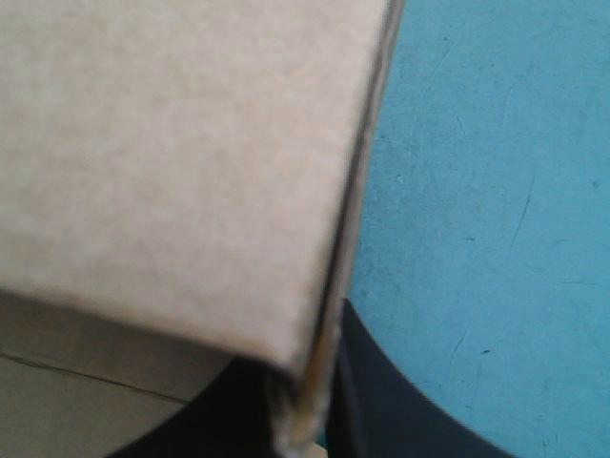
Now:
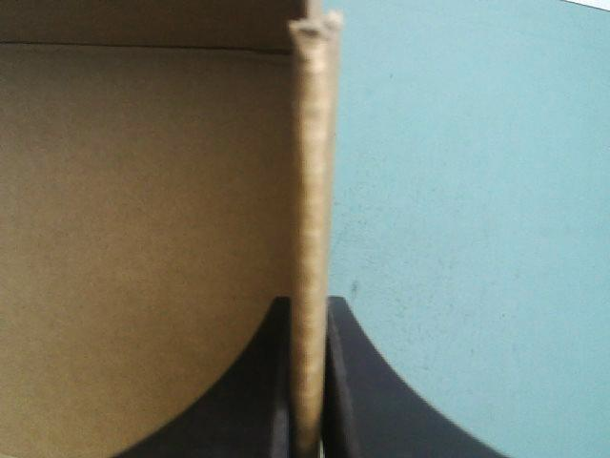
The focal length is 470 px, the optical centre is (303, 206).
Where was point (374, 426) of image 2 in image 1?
on the gripper
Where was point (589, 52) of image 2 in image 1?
out of view
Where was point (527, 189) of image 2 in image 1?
out of view
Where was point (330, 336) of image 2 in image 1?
on the gripper
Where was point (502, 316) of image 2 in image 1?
out of view
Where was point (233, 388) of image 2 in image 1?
on the gripper
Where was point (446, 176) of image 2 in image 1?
out of view
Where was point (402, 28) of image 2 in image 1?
out of view
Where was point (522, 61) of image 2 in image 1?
out of view
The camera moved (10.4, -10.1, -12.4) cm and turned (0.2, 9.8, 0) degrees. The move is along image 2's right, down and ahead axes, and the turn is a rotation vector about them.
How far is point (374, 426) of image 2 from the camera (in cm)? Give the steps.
Match in image 1: it moves with the camera, so can't triangulate
Depth by eye ≈ 6.7 cm
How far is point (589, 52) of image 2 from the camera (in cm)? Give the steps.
Match in image 1: out of view, so can't triangulate
Depth by eye ≈ 49.9 cm
